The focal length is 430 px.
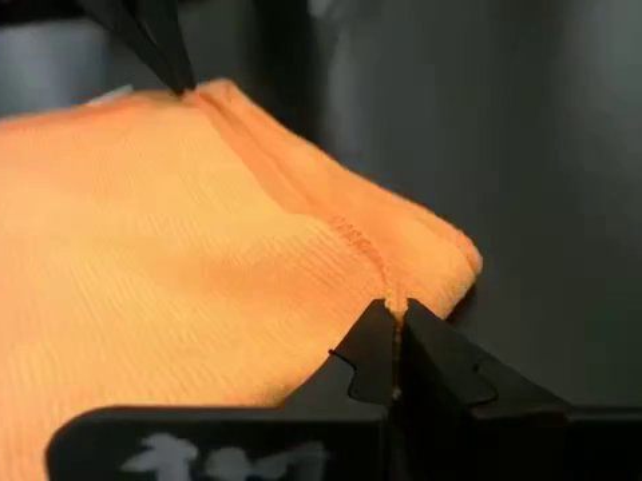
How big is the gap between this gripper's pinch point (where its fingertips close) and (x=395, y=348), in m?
0.030

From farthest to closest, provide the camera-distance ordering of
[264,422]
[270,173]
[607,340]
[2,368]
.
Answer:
[270,173], [2,368], [607,340], [264,422]

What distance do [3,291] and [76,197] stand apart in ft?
0.141

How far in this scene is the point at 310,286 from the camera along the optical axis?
132mm

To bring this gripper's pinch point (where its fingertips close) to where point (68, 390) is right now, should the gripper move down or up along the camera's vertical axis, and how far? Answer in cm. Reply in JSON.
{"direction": "down", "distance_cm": 2.2}

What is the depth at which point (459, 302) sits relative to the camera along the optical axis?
4.96 inches

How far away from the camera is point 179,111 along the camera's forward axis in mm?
204

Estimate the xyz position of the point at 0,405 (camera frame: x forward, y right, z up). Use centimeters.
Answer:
(12.2, -8.6, -4.5)

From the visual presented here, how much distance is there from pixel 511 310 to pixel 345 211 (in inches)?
2.45

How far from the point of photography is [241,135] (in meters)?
0.189

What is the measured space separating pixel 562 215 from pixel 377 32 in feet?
0.586

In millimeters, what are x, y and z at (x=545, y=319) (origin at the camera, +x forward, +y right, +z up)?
(117, 63, -22)

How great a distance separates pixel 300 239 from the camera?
0.462 ft

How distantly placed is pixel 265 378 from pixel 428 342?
0.054m

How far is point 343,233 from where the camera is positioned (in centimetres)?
14.0

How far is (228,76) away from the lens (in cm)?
25.3

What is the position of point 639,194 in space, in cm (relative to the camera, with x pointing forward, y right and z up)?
(14.3, 11.2, 1.6)

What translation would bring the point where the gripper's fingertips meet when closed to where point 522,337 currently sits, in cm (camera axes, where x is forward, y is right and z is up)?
(0.7, 3.7, -0.8)

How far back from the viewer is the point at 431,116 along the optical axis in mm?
194

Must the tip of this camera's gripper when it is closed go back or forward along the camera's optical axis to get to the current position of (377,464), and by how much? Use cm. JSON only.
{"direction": "back", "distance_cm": 7.2}

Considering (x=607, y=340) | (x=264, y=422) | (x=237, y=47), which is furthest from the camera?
(x=237, y=47)

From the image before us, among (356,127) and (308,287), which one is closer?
(308,287)

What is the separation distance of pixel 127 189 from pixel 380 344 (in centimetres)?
13.3

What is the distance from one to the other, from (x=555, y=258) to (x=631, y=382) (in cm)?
4.2

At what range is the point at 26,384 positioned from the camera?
0.412ft

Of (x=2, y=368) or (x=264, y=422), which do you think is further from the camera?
(x=2, y=368)
